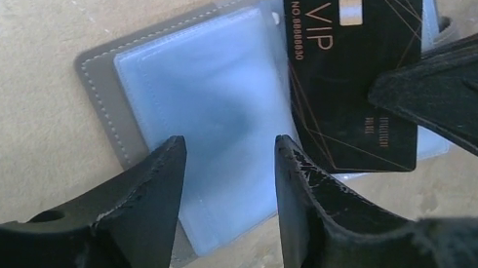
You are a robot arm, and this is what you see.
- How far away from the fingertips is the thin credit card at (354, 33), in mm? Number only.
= 67
